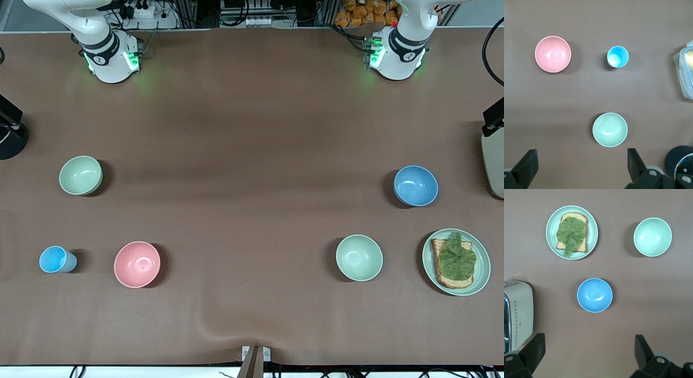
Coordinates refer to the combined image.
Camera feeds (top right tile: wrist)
* **depth to the green bowl at (610, 129) (cm):** 62.3
* **depth to the point at (655, 170) (cm):** 10.7
* **depth to the point at (521, 67) (cm):** 60.3
* **depth to the point at (620, 59) (cm):** 61.6
* **depth to the point at (572, 155) (cm):** 63.2
* **depth to the point at (626, 169) (cm):** 64.6
* **depth at the point at (585, 148) (cm):** 63.4
* **the point at (673, 151) camera depth (cm):** 62.9
